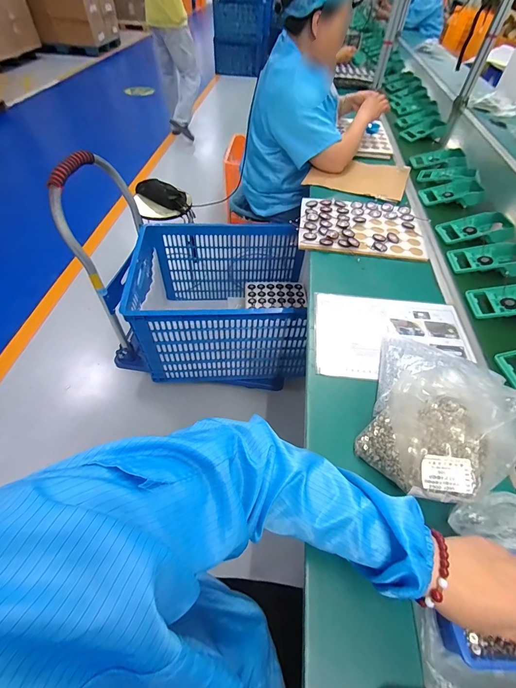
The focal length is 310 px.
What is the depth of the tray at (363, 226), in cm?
85.5
